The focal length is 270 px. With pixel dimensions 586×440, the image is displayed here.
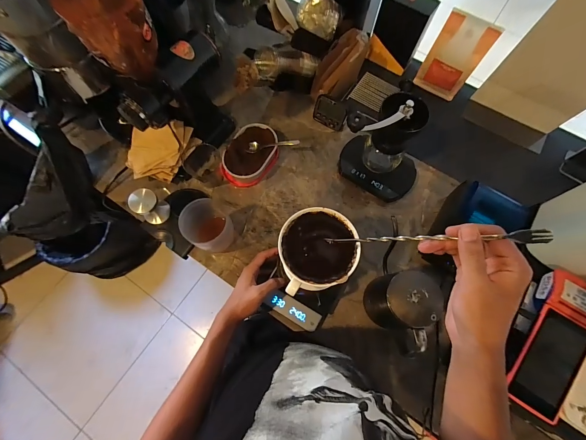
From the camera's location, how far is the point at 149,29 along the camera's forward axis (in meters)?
0.380

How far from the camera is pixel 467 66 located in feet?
2.116

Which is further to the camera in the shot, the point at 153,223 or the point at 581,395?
the point at 153,223

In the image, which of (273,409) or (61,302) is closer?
(273,409)

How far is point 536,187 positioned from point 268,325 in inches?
27.58

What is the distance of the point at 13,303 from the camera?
1.404m

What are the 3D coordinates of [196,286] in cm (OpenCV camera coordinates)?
(-52.0, 35.8, 146.5)

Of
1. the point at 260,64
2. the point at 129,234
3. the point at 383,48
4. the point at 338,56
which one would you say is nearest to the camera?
the point at 260,64

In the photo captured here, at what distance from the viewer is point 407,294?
1.427ft

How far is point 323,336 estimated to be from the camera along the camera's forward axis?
0.537 metres

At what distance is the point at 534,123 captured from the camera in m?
0.688

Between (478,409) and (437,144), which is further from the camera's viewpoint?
(437,144)

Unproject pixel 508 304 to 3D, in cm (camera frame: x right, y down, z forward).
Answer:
(20.9, 8.2, 26.5)

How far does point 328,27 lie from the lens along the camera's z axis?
2.010 feet

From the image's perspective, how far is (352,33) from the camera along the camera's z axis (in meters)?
0.638

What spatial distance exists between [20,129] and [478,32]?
1.213 meters

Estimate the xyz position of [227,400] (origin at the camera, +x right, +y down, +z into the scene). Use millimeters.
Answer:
(-99, 270, 409)

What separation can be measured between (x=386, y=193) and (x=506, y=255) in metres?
0.355

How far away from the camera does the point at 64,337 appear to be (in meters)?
1.423

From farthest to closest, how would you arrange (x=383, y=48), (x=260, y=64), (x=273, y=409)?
(x=383, y=48)
(x=260, y=64)
(x=273, y=409)

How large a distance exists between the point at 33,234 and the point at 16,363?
1273 mm

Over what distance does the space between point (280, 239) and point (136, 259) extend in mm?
1440

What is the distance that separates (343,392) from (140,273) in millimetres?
1508
